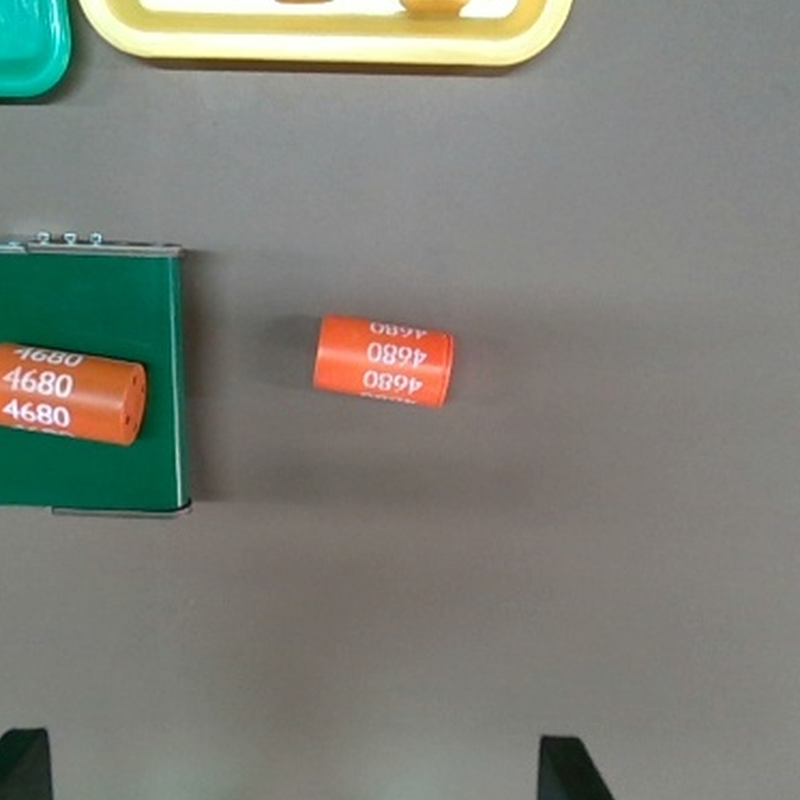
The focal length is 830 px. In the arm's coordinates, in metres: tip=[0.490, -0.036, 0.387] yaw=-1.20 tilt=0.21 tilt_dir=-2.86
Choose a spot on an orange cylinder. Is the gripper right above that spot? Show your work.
Orange cylinder: at (31, 387)
Going straight down, the gripper lands at: (343, 366)
Offset right in the picture ≈ -0.169 m
Offset up in the picture ≈ 0.001 m
Picture right, in the arm's axes = (cos(yaw), sin(yaw)) = (cos(-1.20), sin(-1.20)) = (0.362, -0.932)
Picture up, in the arm's axes = (-sin(yaw), cos(yaw)) = (0.932, 0.362)
Move = offset right * picture right + offset up * picture up = -0.169 * (0.362, -0.932) + 0.001 * (0.932, 0.362) = (-0.060, 0.158) m
Goal = tip + move = (0.490, -0.036) + (-0.060, 0.158) = (0.430, 0.122) m
Distance to move = sqrt((-0.060)^2 + 0.158^2) = 0.169 m
Lined up (within 0.02 m)? 0.169 >= 0.02, so no
